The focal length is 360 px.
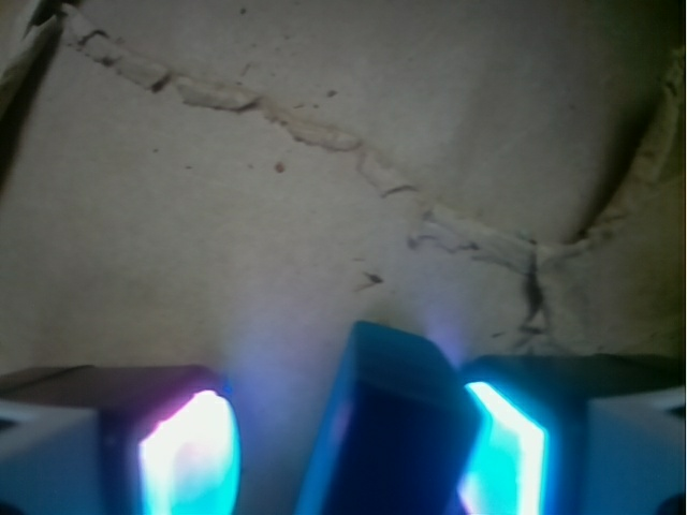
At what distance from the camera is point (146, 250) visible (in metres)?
0.07

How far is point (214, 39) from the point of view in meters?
0.07

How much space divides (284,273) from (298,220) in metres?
0.01

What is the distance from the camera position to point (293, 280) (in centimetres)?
6.7

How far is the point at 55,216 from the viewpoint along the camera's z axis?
0.07 metres

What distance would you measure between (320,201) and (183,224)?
2.7 cm

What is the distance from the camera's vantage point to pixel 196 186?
0.07 meters

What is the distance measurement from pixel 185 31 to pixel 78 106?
0.091 feet

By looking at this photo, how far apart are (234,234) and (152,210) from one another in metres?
0.02

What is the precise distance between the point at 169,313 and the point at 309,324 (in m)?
0.03

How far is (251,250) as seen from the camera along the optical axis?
0.07m

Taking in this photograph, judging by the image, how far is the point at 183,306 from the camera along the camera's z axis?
69 mm

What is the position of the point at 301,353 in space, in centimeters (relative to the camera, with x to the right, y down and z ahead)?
(-0.5, 1.7, 6.7)

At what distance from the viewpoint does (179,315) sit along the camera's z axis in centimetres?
6.9

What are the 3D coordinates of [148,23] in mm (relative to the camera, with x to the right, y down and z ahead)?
(-37, -49, 69)

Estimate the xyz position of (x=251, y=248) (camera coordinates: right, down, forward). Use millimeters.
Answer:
(-14, -3, 68)

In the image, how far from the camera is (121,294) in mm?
70

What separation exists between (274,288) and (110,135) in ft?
0.15
